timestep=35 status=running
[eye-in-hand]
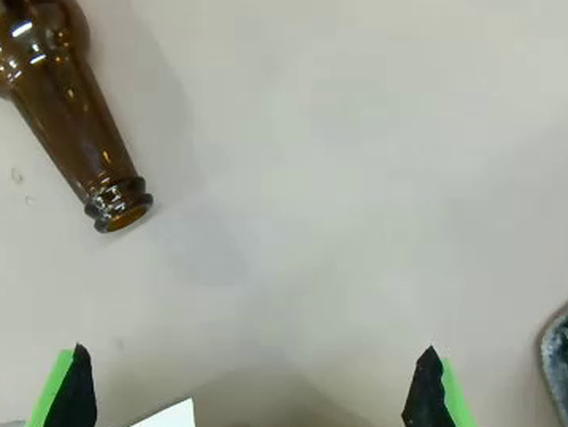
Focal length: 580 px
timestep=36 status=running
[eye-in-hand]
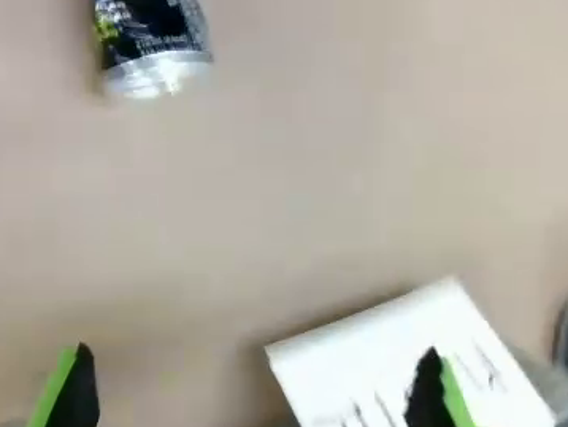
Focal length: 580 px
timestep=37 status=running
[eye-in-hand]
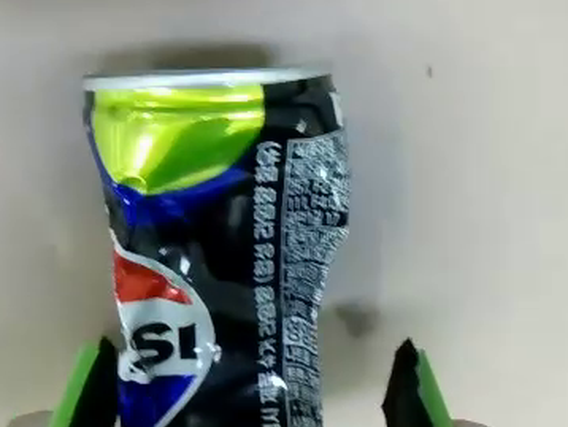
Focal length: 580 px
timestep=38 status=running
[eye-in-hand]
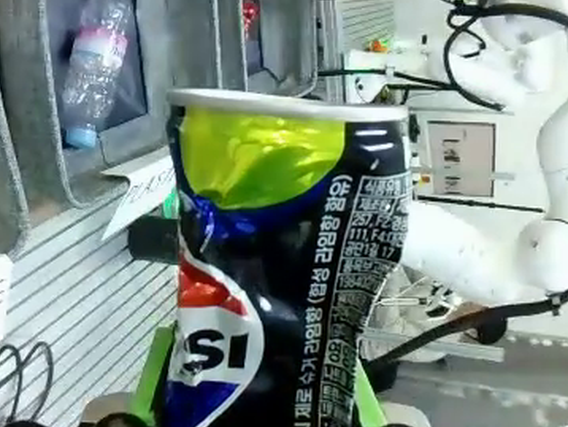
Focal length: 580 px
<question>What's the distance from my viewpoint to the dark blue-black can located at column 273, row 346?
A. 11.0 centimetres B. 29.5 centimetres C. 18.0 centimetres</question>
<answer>A</answer>
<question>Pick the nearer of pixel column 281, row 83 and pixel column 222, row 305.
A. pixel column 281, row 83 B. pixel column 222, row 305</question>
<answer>B</answer>
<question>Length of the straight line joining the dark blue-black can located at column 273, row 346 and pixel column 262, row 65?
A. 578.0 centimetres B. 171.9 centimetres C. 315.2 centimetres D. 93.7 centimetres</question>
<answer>D</answer>
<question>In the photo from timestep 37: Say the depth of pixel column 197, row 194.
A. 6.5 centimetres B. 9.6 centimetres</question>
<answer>B</answer>
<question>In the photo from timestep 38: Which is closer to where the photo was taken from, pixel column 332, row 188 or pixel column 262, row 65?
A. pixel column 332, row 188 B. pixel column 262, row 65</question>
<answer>A</answer>
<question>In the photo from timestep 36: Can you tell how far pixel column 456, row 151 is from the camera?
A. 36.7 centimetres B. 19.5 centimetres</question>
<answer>A</answer>
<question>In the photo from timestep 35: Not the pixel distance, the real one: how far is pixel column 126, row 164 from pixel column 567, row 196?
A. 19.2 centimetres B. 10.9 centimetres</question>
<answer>A</answer>
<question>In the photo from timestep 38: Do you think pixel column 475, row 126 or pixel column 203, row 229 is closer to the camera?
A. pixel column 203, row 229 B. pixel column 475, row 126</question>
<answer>A</answer>
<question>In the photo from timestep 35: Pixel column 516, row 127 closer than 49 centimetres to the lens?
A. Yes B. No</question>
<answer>A</answer>
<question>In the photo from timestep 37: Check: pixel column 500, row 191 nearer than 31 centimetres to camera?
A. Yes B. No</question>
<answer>A</answer>
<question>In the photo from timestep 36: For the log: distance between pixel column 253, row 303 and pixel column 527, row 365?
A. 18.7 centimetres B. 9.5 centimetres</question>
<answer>A</answer>
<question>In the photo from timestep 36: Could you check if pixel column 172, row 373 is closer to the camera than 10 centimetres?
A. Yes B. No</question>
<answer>B</answer>
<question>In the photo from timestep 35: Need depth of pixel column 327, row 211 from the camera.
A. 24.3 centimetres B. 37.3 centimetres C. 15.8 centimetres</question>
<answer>A</answer>
